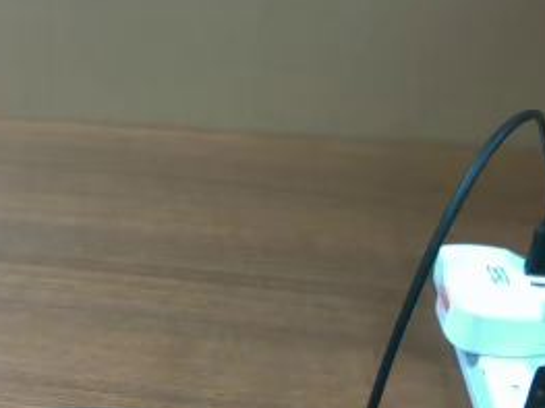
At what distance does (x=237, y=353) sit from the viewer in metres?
0.378

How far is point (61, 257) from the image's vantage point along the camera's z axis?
43.9 centimetres

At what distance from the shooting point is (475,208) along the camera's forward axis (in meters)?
0.544

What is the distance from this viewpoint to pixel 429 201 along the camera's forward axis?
0.545 m

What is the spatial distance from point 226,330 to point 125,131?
0.956 ft

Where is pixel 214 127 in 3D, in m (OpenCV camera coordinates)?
(-0.056, -0.073, 0.637)

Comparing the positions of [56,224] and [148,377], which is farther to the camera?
[56,224]

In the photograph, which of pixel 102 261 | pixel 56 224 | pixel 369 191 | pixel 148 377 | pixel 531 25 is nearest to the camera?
pixel 148 377

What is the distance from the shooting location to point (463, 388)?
0.369m

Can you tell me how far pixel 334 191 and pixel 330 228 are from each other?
0.195 feet

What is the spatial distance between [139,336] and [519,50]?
42.1 centimetres

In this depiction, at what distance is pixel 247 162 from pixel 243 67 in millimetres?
91

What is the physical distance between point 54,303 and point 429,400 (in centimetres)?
21.7

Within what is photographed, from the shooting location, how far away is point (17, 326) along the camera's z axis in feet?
1.243

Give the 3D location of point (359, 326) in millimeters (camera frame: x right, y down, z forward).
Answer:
(49, 71, 407)

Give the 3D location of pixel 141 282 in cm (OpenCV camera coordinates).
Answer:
(-8.3, 4.9, 42.4)

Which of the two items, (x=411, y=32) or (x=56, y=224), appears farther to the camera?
(x=411, y=32)

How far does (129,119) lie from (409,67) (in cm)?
26.2

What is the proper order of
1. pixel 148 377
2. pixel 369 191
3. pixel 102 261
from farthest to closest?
pixel 369 191
pixel 102 261
pixel 148 377

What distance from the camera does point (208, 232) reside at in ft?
1.581

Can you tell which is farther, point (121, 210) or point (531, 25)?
point (531, 25)

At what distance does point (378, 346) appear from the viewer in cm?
39.2

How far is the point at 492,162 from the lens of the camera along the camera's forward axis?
61.8 centimetres
